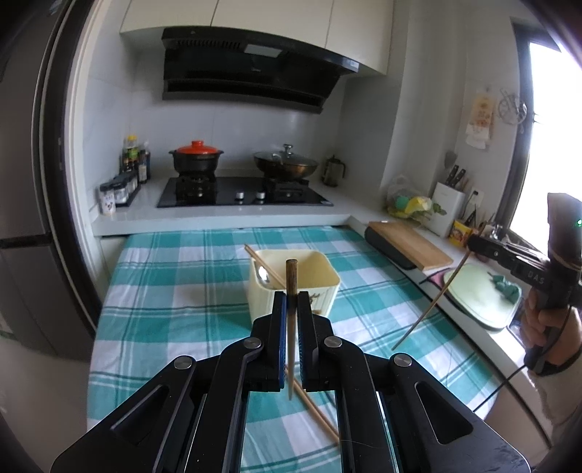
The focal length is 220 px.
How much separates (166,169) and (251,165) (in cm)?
50.1

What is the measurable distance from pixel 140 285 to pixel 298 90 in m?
1.139

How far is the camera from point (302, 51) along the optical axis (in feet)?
2.325

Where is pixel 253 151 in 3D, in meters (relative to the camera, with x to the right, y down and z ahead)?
(-0.208, -0.520, 1.221)

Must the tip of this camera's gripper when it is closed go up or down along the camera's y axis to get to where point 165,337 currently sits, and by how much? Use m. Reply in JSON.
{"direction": "down", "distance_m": 0.156}

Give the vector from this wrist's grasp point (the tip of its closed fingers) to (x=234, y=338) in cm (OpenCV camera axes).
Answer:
(-10.9, 15.7, 27.5)

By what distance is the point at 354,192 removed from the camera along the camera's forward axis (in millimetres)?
1252

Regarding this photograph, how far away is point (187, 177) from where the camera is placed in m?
0.886

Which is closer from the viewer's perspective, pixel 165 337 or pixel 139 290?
pixel 165 337

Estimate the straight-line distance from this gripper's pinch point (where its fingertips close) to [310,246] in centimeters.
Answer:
64.9

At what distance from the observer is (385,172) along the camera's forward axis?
40.45 inches

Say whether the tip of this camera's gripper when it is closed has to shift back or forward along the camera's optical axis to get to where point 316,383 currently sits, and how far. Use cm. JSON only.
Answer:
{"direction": "back", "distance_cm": 7.0}

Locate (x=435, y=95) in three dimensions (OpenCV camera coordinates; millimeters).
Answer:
(751, -745, 789)

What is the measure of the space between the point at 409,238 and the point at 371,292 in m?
0.344

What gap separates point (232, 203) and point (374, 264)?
1.870ft

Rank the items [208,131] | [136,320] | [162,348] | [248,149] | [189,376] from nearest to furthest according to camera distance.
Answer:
[189,376], [162,348], [136,320], [208,131], [248,149]

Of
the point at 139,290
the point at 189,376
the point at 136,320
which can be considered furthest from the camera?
the point at 139,290

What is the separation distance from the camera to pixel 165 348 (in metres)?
0.343

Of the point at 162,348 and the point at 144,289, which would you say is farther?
the point at 144,289

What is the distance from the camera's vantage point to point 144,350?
32.3 cm

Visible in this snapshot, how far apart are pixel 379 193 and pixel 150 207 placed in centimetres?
105.2

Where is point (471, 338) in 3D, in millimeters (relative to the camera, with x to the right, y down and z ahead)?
(523, 279, 439)

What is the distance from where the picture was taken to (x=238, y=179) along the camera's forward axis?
1.153 meters

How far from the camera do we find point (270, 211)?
2.789 ft

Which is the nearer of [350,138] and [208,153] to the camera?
[208,153]

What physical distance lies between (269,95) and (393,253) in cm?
97.1

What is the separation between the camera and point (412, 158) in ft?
3.310
